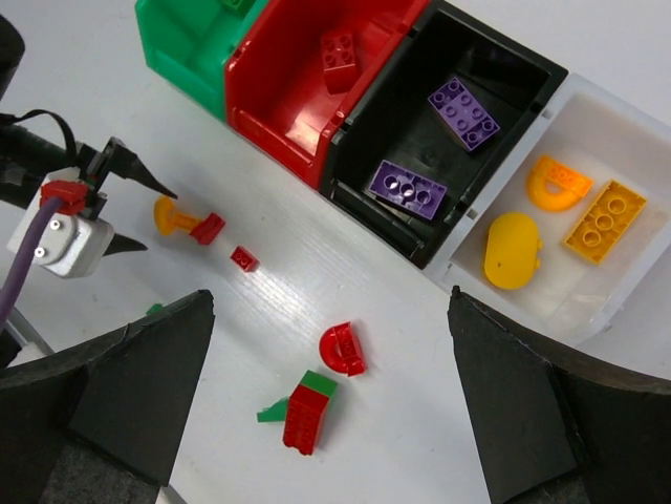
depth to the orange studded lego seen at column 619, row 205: 33cm
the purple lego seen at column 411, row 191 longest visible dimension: 6cm
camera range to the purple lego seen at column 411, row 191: 37cm
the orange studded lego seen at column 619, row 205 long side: 6cm
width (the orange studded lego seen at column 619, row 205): 3cm
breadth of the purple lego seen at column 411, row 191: 3cm
